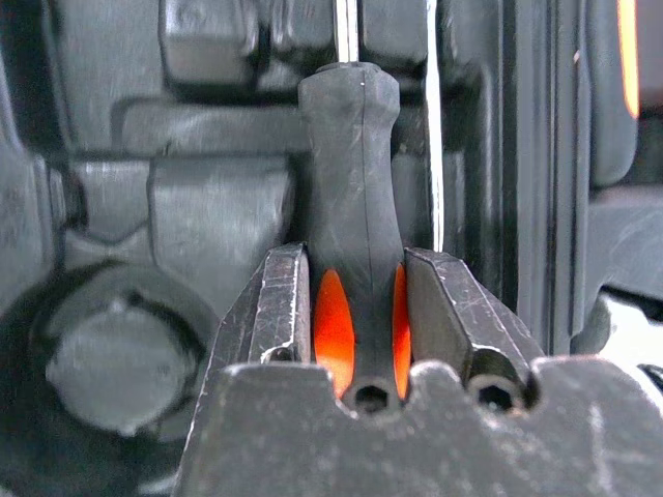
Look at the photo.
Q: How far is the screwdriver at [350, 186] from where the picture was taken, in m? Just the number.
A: 0.091
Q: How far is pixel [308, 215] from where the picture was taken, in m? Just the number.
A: 0.093
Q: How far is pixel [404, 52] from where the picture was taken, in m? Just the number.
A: 0.103
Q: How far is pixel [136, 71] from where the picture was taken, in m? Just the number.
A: 0.094
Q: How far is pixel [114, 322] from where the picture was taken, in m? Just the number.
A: 0.091
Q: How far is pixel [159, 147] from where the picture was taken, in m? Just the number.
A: 0.096
